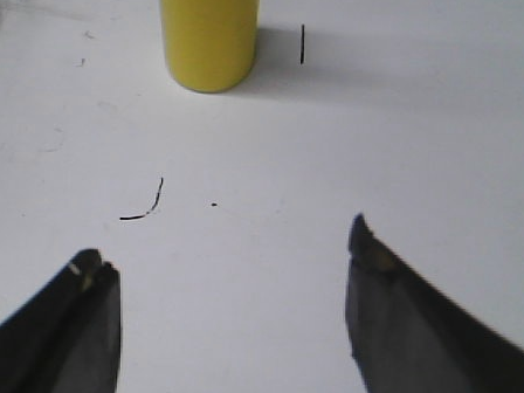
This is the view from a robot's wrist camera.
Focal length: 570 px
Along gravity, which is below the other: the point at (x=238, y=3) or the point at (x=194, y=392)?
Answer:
The point at (x=194, y=392)
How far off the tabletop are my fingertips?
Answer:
0.201 meters
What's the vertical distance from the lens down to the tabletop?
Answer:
0.316 meters
